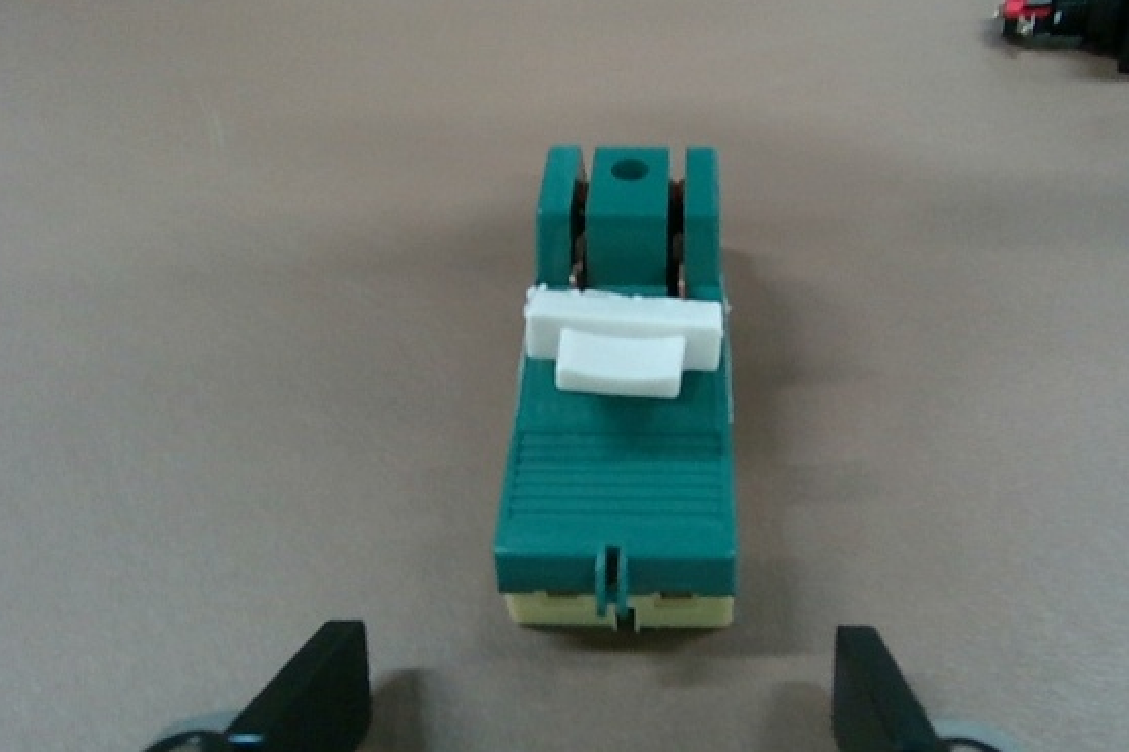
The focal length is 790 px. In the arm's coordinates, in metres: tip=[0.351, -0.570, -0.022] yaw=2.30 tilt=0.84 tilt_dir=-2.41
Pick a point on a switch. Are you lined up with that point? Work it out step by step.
Switch: at (618, 445)
Where the gripper would land if lowered vertically: (598, 670)
Error right in the image ≈ 0.006 m
Error up in the image ≈ 0.027 m
Image right, in the arm's axes = (cos(yaw), sin(yaw)) = (cos(2.30), sin(2.30)) = (-0.666, 0.746)
Image up, in the arm's axes = (-sin(yaw), cos(yaw)) = (-0.746, -0.666)
Move = error right * image right + error up * image up = 0.006 * (-0.666, 0.746) + 0.027 * (-0.746, -0.666) = (-0.024, -0.014) m
New position = tip + move = (0.351, -0.570) + (-0.024, -0.014) = (0.327, -0.584) m
Length of the move = sqrt((-0.024)^2 + (-0.014)^2) = 0.028 m
Lined up (within 0.02 m)? 0.028 >= 0.02, so no
